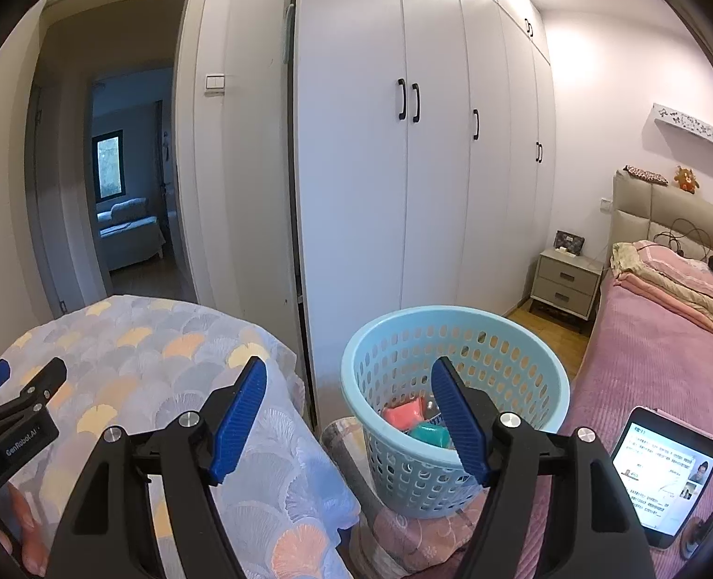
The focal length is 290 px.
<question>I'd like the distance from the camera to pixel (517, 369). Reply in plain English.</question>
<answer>Roughly 13.7 in.</answer>
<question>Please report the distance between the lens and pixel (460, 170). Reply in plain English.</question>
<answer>About 36.4 in from the camera.</answer>
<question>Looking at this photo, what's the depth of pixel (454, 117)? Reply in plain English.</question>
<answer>Maybe 32.4 in.</answer>
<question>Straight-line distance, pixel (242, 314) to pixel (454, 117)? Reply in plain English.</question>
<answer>Roughly 46.0 in in a straight line.</answer>
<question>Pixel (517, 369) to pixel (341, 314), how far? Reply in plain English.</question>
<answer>Around 19.5 in, point to point.</answer>
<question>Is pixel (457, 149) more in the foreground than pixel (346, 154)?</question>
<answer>no</answer>
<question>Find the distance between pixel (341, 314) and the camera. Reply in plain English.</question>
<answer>30.0 in, roughly.</answer>
